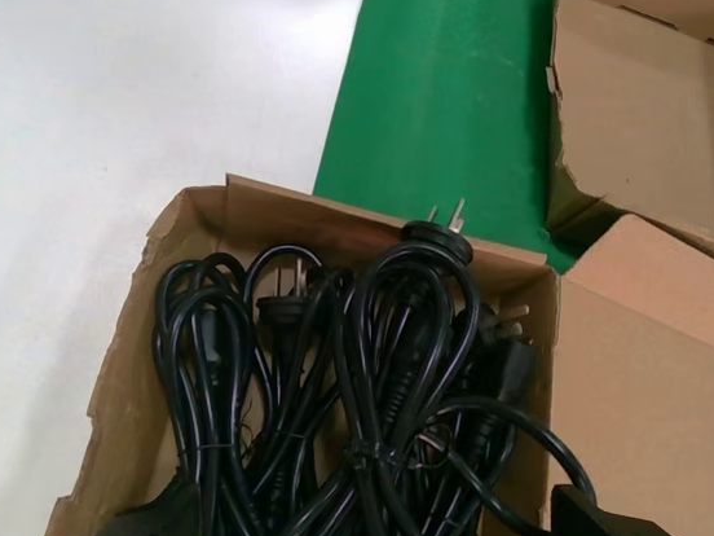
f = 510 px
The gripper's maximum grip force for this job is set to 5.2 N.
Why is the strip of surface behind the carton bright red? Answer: The strip of surface behind the carton is green, not red.
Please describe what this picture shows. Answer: The picture shows an open cardboard box holding bundled black cables with plugs, with more cardboard to its right and a white and green surface behind it.
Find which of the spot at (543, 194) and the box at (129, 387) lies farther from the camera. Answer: spot at (543, 194)
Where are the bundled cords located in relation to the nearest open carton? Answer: The bundled cords are in the open carton.
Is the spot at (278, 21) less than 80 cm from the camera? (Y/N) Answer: Y.
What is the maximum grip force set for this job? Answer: 5.2 N
